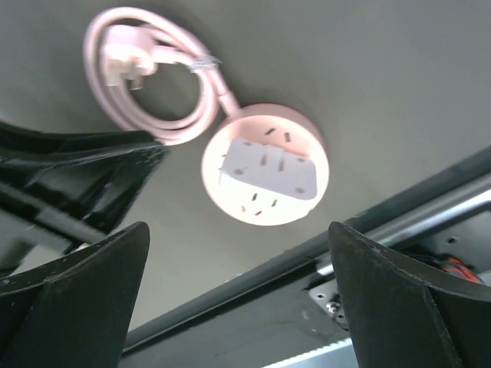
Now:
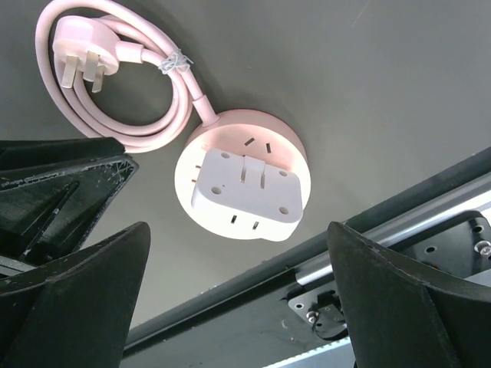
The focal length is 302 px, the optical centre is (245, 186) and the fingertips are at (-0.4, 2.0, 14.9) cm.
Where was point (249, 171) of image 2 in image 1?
[268, 157]
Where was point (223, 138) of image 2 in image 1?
[246, 129]
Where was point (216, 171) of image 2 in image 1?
[239, 156]
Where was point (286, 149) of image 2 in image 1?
[304, 138]
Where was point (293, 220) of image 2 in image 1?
[308, 198]
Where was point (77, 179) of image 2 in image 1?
[123, 160]
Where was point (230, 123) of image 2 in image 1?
[252, 115]
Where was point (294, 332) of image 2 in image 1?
[315, 323]
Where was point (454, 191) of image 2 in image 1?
[476, 181]
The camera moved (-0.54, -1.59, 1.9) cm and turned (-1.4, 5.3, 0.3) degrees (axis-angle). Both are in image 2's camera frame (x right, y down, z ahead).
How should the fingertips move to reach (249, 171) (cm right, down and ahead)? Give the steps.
Match in image 1: (268, 157)
Lens distortion: small
With the camera's turn undone = (268, 157) rotated by (1.4, -5.3, -0.3) degrees = (240, 150)
Shift in y = 150 - 171 = -21 px
Pixels from centre = 150 - 186 = -36 px
Depth = (focal length · move down - pixels from centre · move ahead) / shift = (302 · (-1.59) - (-36) · 1.9) / (-21) = (-480.18 - (-68.4)) / (-21) = -411.78 / (-21) = 19.6 cm
Right of the camera = (x - centre x) · depth / focal length = (249 - 245) · 19.6 / 302 = 0.3 cm
Down from the camera = (y - centre y) · depth / focal length = (171 - 186) · 19.6 / 302 = -1.0 cm
Offset = (right, down, depth) - fingertips = (0.3, -1.0, 19.6) - (-0.4, 2.0, 14.9) = (0.7, -3.0, 4.7) cm
Between the fingers? no
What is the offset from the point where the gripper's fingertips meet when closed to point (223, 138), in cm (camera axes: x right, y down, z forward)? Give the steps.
Match in image 1: (246, 129)
Lens distortion: small
With the camera's turn undone = (246, 129) rotated by (1.4, -5.3, -0.3) degrees = (218, 121)
Shift in y = 121 - 138 = -17 px
Pixels from centre = 121 - 186 = -65 px
Depth = (focal length · move down - pixels from centre · move ahead) / shift = (302 · (-1.59) - (-65) · 1.9) / (-17) = (-480.18 - (-123.5)) / (-17) = -356.68 / (-17) = 21.0 cm
Right of the camera = (x - centre x) · depth / focal length = (223 - 245) · 21.0 / 302 = -1.5 cm
Down from the camera = (y - centre y) · depth / focal length = (138 - 186) · 21.0 / 302 = -3.3 cm
Offset = (right, down, depth) - fingertips = (-1.5, -3.3, 21.0) - (-0.4, 2.0, 14.9) = (-1.1, -5.3, 6.1) cm
Between the fingers? no
